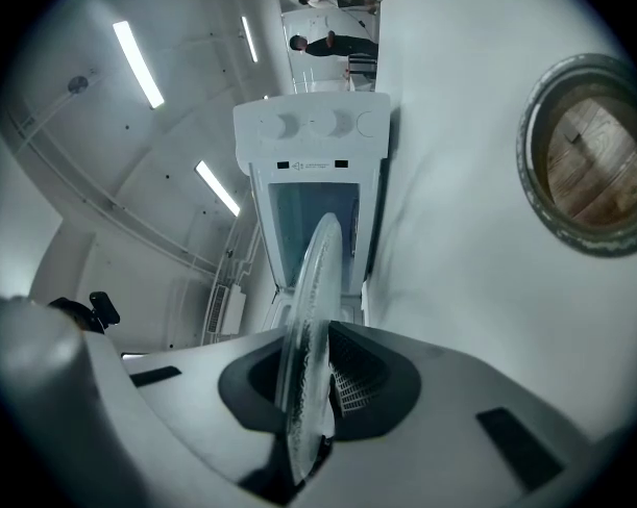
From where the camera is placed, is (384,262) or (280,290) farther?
(280,290)

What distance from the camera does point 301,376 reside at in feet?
0.237

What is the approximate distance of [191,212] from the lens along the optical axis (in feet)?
8.537

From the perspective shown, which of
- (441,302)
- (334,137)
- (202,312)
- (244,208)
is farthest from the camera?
(244,208)

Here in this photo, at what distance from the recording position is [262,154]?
0.223m

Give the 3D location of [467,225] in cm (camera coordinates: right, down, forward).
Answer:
(10.3, -1.9, 8.3)

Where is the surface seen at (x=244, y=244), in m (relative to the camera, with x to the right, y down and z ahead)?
(-1.829, -0.239, 3.705)

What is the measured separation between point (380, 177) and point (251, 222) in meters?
4.166

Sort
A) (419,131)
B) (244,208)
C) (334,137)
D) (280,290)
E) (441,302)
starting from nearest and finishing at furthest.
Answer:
(441,302), (419,131), (334,137), (280,290), (244,208)

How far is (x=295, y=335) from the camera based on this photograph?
79 mm

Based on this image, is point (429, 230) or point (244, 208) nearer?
point (429, 230)

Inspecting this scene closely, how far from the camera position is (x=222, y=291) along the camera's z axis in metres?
2.954

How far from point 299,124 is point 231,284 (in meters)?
3.607

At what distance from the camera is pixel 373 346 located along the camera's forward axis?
73mm

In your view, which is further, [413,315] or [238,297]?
[238,297]

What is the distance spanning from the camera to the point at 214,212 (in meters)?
3.146

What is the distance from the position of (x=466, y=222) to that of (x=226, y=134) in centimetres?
467.4

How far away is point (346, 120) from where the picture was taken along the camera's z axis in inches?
7.01

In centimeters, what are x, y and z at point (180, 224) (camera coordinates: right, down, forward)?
(-257.2, -53.9, 239.3)

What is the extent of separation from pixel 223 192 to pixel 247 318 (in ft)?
9.001

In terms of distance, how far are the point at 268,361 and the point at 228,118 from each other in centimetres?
489.5

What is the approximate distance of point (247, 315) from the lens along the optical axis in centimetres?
338.5

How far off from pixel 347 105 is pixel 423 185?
0.499 ft
